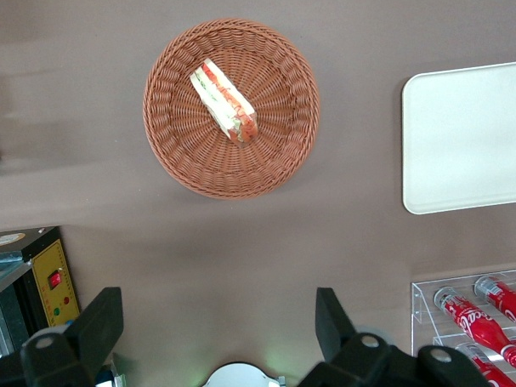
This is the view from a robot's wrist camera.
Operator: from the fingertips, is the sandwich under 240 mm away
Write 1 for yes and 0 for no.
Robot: 0
